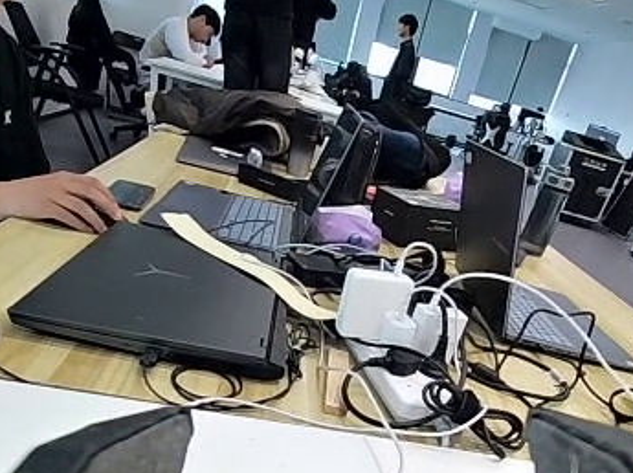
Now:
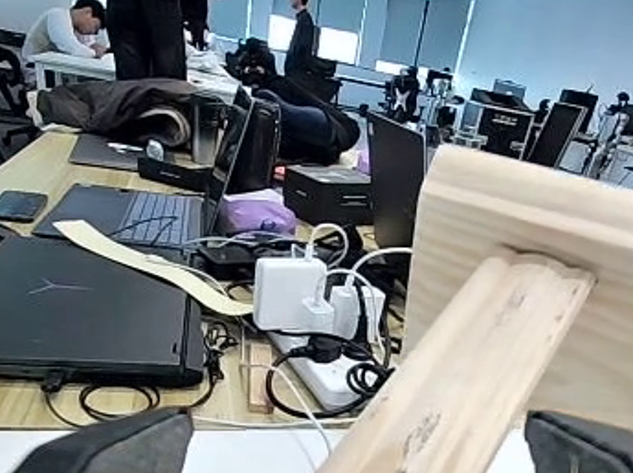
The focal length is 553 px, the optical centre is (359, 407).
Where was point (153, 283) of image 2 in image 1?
[245, 280]
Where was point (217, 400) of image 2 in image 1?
[294, 397]
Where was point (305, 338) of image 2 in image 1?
[384, 349]
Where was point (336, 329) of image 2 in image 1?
[416, 344]
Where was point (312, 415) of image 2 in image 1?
[387, 423]
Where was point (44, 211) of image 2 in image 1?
[151, 203]
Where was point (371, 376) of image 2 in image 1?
[446, 394]
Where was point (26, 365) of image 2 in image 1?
[127, 339]
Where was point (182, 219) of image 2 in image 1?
[275, 224]
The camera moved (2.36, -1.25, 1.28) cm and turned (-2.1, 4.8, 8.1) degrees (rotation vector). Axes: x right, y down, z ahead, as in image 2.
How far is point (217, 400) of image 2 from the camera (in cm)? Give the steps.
Same point in image 1: (294, 397)
Lens distortion: small
Corrected for the turn = (294, 397) rotated by (2.1, -4.8, -8.1) degrees = (244, 389)
Shift in x = 244 - 217 = 27 px
Pixels from centre = 244 - 359 = -115 px
Depth = (focal length * move right - pixels from centre * move ahead) / shift = (553 * 2.36 - (-115) * 1.28) / 27 = (1305.08 - (-147.2)) / 27 = 1452.28 / 27 = 53.8 cm
